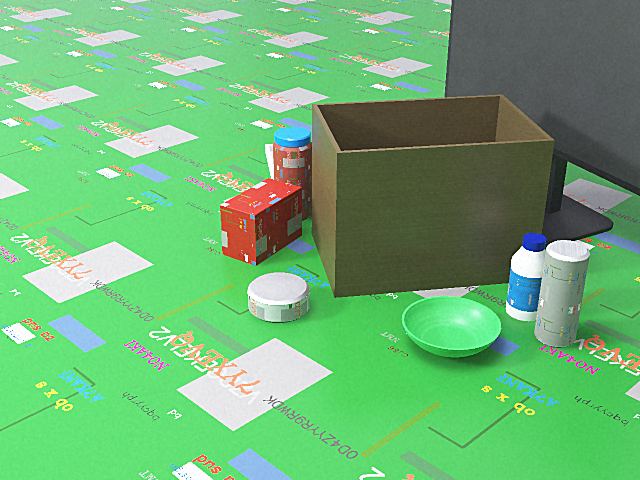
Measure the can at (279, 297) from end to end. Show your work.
True size ~ 8.2 cm
Edges: (248, 297), (309, 297)
Size in the image = 309 - 248 = 61 px
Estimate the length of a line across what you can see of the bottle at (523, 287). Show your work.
True size ~ 11.9 cm
Edges: (519, 319), (531, 233)
Size in the image = sqrt((531 - 519)**2 + (319 - 233)**2) = 87 px
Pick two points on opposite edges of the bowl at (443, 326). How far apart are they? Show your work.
True size ~ 12.3 cm
Edges: (404, 326), (500, 326)
Size in the image = 500 - 404 = 96 px
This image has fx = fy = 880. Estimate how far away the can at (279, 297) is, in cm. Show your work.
Depth = focal length * true size / size in the image = 880 * 8.2 / 61 = 118.3 cm
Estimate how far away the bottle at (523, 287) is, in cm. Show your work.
Depth = focal length * true size / size in the image = 880 * 11.9 / 87 = 120.4 cm
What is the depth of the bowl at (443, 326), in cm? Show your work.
Depth = focal length * true size / size in the image = 880 * 12.3 / 96 = 112.8 cm
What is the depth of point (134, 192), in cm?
155.6
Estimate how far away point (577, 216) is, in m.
1.459
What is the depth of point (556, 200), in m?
1.462
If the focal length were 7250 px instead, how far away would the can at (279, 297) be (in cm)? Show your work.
Depth = focal length * true size / size in the image = 7250 * 8.2 / 61 = 974.6 cm
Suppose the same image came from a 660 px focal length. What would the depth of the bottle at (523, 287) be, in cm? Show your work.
Depth = focal length * true size / size in the image = 660 * 11.9 / 87 = 90.3 cm
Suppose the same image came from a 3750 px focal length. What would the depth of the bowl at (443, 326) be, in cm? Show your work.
Depth = focal length * true size / size in the image = 3750 * 12.3 / 96 = 480.5 cm
